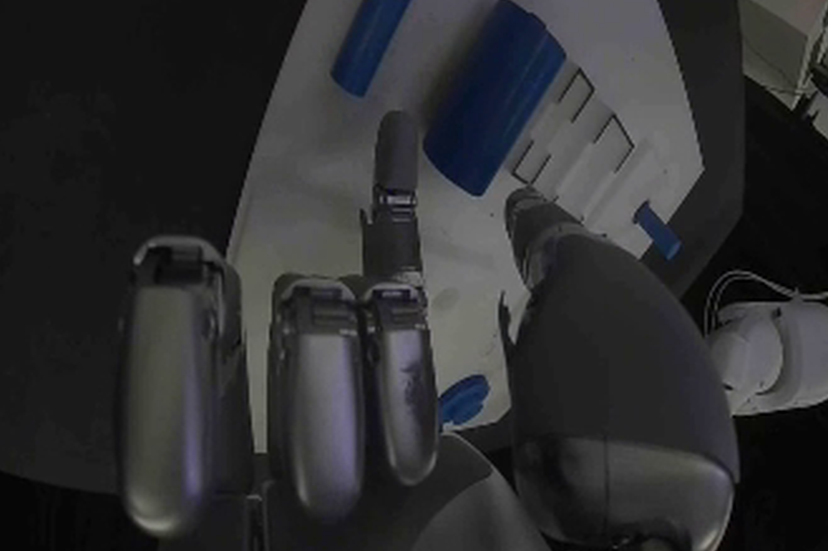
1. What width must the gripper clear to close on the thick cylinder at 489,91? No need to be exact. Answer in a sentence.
The thick cylinder at 489,91 is roughly 31 mm across.
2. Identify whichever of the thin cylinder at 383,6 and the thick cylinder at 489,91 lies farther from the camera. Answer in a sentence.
Between the thin cylinder at 383,6 and the thick cylinder at 489,91, the one lying at greater depth is the thick cylinder.
